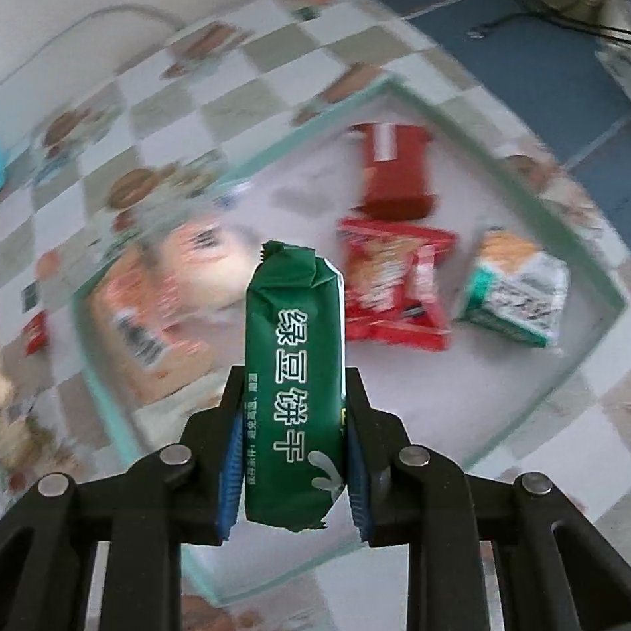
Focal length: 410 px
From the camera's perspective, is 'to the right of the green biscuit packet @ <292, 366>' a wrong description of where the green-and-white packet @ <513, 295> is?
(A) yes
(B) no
B
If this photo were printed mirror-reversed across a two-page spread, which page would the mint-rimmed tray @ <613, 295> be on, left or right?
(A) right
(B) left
B
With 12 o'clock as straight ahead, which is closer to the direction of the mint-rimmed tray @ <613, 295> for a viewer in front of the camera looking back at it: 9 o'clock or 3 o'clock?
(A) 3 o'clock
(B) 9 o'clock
B
